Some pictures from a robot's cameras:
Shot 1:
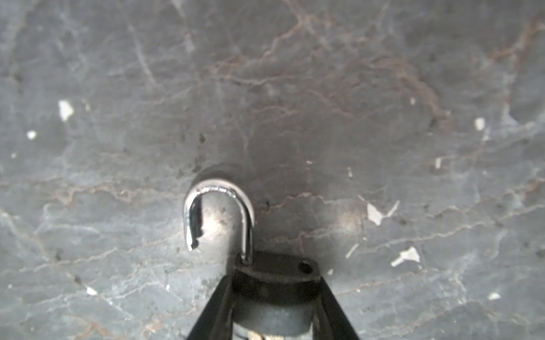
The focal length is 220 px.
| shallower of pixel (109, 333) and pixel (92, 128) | pixel (92, 128) |
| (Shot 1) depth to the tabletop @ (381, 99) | 7 centimetres |
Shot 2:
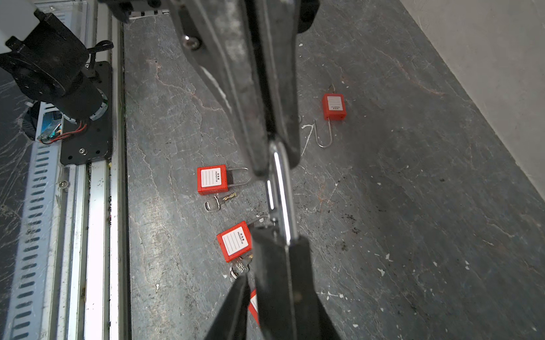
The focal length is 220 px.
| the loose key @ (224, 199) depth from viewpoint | 36 centimetres |
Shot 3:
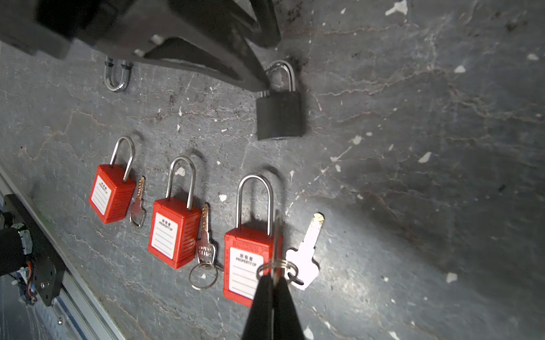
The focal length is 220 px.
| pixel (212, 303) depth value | 20 centimetres |
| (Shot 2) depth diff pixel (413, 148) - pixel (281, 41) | 36 centimetres |
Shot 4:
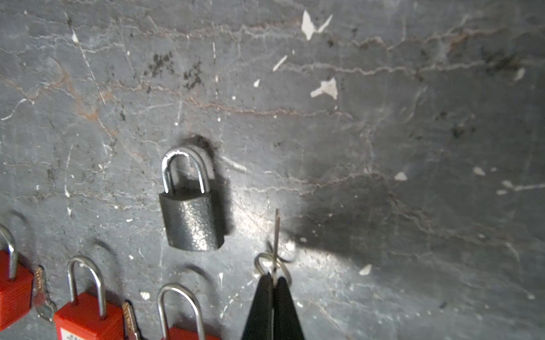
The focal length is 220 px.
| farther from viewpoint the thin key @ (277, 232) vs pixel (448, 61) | the thin key @ (277, 232) |
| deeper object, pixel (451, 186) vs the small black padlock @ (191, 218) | the small black padlock @ (191, 218) |
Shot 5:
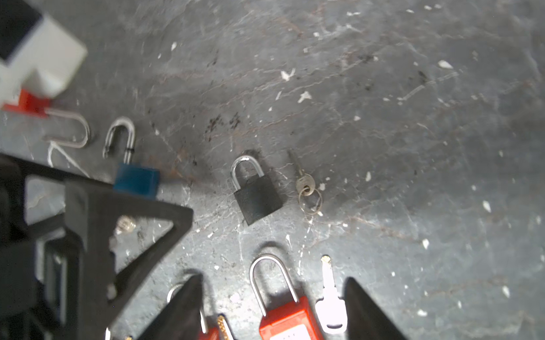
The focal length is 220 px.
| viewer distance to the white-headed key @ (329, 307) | 18 centimetres |
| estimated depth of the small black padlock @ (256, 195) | 18 centimetres |
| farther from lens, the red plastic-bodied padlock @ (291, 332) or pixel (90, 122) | pixel (90, 122) |
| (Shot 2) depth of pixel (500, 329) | 33 centimetres |
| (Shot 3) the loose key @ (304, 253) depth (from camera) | 16 centimetres |
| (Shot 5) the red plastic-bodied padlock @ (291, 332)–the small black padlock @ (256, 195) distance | 9 centimetres |
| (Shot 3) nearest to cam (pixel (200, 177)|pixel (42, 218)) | pixel (200, 177) |
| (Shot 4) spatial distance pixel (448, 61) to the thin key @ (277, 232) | 10 centimetres |
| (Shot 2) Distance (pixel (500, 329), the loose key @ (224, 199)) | 44 centimetres |
